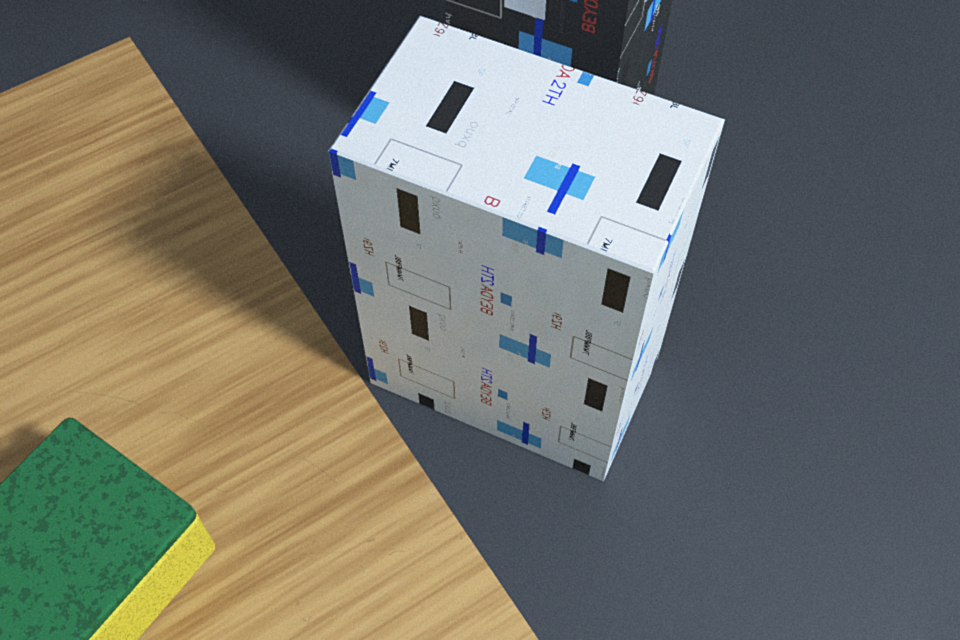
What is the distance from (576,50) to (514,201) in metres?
0.119

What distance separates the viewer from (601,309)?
0.340 meters

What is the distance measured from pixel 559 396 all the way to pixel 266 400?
13.1 cm

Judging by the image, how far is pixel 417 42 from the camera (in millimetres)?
356

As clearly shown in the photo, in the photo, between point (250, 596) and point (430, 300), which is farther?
point (250, 596)

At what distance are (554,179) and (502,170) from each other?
0.015 m

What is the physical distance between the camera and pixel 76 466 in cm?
40.4

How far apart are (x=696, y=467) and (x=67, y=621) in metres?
0.237

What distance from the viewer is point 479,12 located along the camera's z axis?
0.427 meters

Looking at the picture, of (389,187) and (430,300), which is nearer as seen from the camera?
(389,187)

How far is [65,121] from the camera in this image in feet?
1.758

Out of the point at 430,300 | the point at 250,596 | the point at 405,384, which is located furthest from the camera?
the point at 405,384

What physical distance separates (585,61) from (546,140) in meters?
0.099

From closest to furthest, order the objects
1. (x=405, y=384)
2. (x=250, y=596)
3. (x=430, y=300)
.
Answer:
1. (x=430, y=300)
2. (x=250, y=596)
3. (x=405, y=384)

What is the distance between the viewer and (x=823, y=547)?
1.410 feet

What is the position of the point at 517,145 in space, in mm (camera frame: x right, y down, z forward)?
(11, -52, 335)

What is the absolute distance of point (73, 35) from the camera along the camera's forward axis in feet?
1.851

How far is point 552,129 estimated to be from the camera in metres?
0.338

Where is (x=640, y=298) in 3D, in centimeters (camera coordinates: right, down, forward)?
(4.6, -0.6, 32.6)

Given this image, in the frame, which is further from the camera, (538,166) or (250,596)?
(250,596)

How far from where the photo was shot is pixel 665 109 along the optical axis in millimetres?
342

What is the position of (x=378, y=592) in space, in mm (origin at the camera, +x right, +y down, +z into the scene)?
(-38, 101, 421)

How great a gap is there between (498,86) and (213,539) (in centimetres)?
20.7
